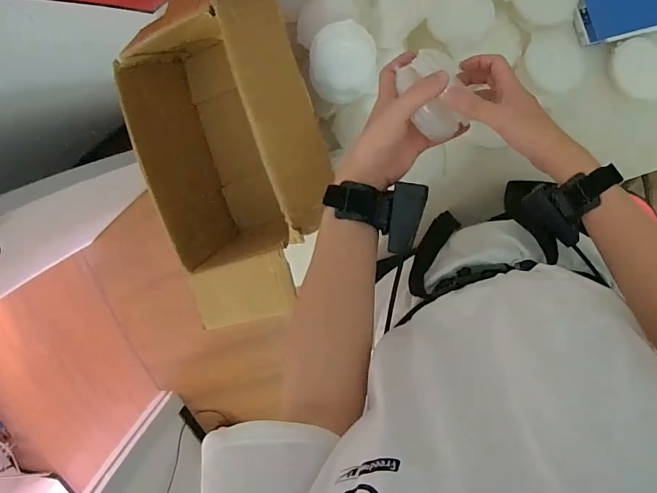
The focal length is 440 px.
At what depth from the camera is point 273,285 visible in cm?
55.1

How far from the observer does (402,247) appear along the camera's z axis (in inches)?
16.92

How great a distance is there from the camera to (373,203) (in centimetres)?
42.6

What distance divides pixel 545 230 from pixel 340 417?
0.905 ft

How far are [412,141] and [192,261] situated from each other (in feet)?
1.204

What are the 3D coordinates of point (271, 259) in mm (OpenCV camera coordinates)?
(-73, 17, 561)

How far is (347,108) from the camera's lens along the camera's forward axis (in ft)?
1.962

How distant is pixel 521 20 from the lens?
51.0cm

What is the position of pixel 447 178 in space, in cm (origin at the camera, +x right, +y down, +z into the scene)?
(17.8, -10.4, 64.8)

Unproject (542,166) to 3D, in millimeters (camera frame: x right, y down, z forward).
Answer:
(202, -77, 380)

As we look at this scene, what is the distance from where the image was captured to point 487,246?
0.473m

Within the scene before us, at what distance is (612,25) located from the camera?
46.6cm

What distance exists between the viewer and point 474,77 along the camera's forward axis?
43.5 cm

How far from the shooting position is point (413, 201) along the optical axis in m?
0.426
